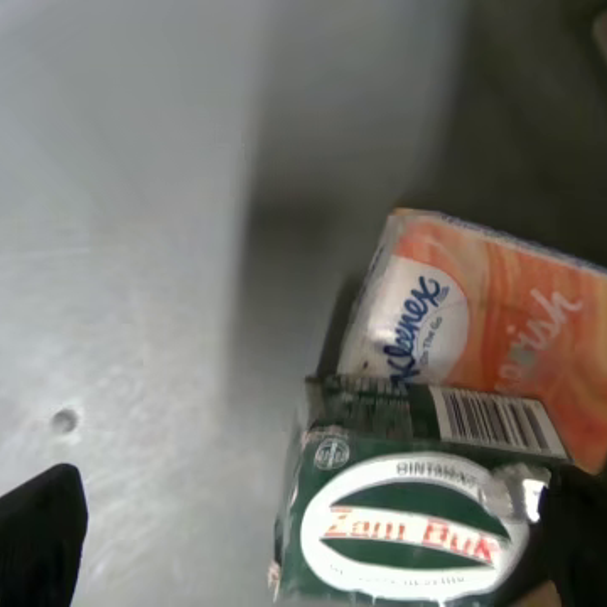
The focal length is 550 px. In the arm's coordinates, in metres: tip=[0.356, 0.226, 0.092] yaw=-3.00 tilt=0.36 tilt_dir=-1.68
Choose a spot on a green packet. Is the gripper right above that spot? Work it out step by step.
Green packet: pixel (418, 462)
Going straight down, the gripper lands at: (292, 434)
Offset right in the picture: about 0.029 m
Offset up in the picture: about -0.005 m
Picture right, in the arm's axes = (cos(yaw), sin(yaw)) = (cos(-3.00), sin(-3.00)) = (-0.990, -0.141)
Picture up, in the arm's axes = (-sin(yaw), cos(yaw)) = (0.141, -0.990)
Move = offset right * picture right + offset up * picture up = 0.029 * (-0.990, -0.141) + (-0.005) * (0.141, -0.990) = (-0.029, 0.001) m
New position = tip + move = (0.356, 0.226) + (-0.029, 0.001) = (0.327, 0.227) m
Distance to move = sqrt((-0.029)^2 + 0.001^2) = 0.029 m
Lined up (within 0.02 m)? 0.029 >= 0.02, so no
